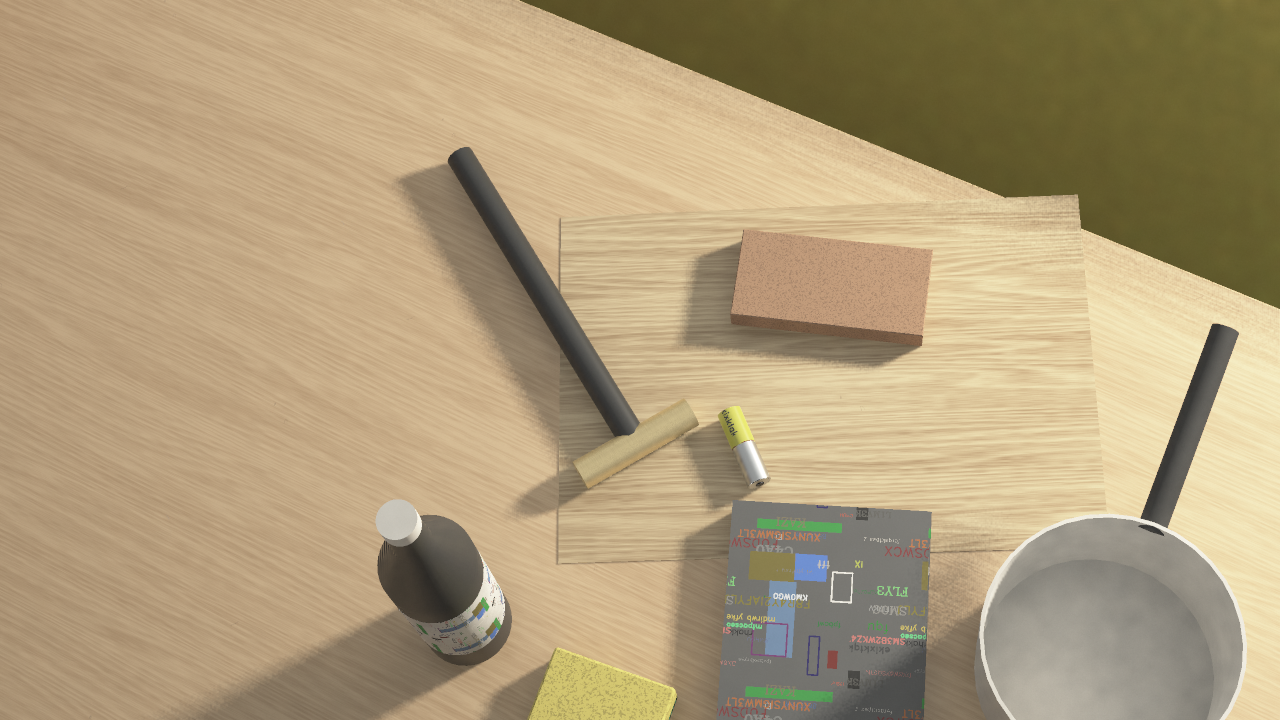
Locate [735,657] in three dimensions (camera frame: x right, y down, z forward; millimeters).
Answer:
(78, 243, 1681)

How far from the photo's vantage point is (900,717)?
1652 millimetres

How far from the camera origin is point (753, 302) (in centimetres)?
179.0

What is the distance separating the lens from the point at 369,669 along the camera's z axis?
1730 millimetres

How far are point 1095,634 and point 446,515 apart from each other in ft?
1.814

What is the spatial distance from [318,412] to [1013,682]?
64.1 cm

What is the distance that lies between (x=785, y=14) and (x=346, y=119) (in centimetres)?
57.5

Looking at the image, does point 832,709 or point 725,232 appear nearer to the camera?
point 832,709

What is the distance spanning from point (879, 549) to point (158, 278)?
69.9 centimetres

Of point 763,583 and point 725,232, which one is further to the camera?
point 725,232

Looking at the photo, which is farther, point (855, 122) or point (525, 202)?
point (855, 122)

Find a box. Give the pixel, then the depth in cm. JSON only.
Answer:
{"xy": [832, 287], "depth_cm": 178.9}

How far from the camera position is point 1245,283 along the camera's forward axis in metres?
2.312

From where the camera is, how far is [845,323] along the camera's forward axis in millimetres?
1776

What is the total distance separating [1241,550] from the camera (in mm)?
1700

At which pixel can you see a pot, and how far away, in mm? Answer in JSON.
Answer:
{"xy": [1118, 604], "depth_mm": 1689}

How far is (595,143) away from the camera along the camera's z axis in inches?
74.32

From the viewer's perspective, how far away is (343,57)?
6.378 ft

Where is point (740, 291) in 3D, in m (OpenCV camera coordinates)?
(0.088, -0.060, 1.795)
